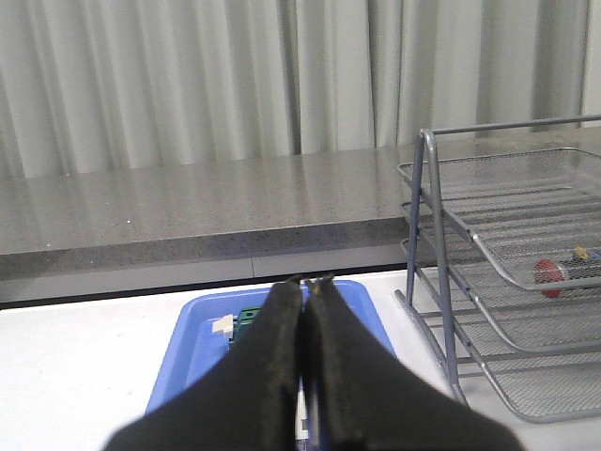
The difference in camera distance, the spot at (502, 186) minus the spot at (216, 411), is 576 mm.
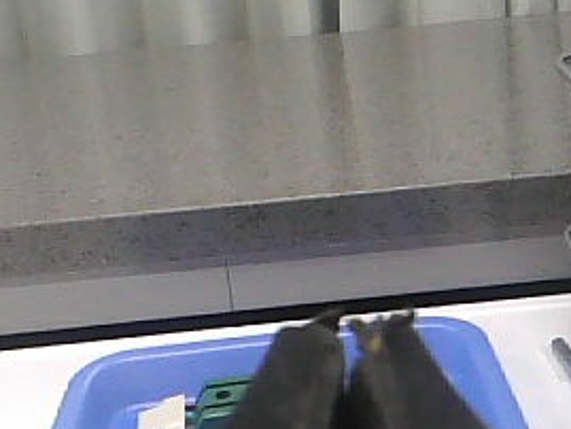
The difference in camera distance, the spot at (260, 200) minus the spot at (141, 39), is -545 mm.
